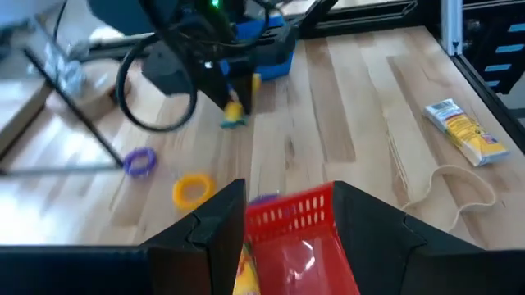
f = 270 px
Operator: The gripper is over the yellow packet @ [247, 282] and must go to the small packet @ [480, 147]. Which way across the image should it move, right or left?
Robot: right
Operator: If you cut the picture in two and binned the half with the small packet @ [480, 147], which half, right or left, did you bin?
Robot: right
Operator: If you spun the picture half a turn, which of the small packet @ [480, 147] or the yellow packet @ [247, 282] would sit higher in the frame?
Robot: the yellow packet
Operator: If the photo is rotated 90 degrees clockwise, which ends up farther right: the small packet @ [480, 147] or the yellow packet @ [247, 282]?
Robot: the small packet
